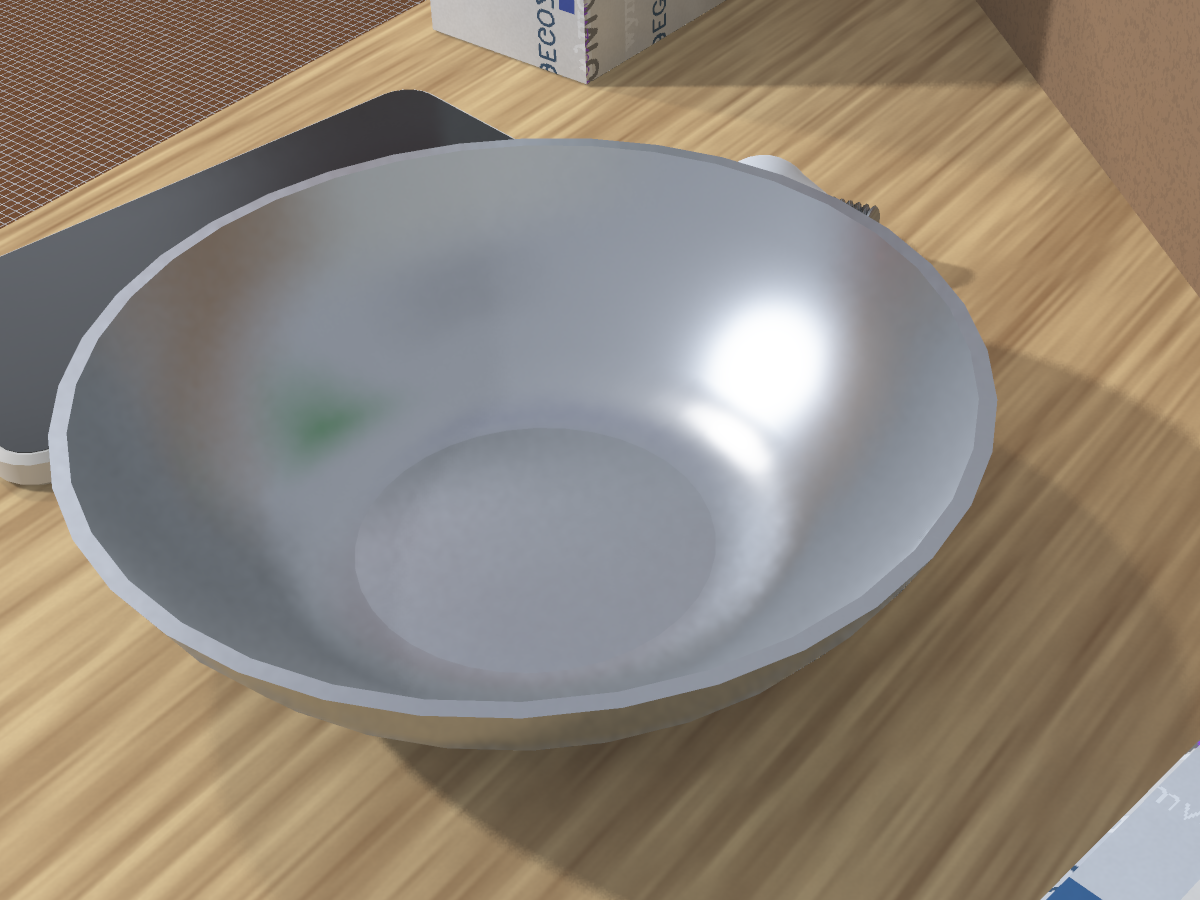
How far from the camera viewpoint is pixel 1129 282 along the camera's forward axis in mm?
388

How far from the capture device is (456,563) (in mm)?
316

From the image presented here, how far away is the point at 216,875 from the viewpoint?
0.27m

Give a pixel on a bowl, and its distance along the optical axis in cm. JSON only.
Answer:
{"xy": [523, 438], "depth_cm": 34.4}

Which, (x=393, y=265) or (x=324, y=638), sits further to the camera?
(x=393, y=265)

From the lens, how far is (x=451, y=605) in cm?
30.8

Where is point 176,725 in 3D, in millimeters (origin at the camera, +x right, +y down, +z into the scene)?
(-72, 47, 293)

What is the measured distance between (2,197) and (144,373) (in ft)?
5.42

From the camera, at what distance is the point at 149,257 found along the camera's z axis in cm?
39.1

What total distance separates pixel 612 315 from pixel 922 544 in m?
0.12

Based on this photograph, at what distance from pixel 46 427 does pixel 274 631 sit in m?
0.08

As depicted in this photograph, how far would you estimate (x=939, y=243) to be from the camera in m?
0.40

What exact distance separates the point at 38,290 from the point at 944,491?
21.3 centimetres

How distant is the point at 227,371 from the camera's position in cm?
33.0

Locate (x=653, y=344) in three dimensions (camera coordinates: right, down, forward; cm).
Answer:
(1.1, -2.2, 35.2)

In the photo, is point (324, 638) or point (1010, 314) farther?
point (1010, 314)

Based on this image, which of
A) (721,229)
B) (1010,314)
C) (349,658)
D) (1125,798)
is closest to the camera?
(1125,798)

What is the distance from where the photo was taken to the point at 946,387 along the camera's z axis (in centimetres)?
30.0
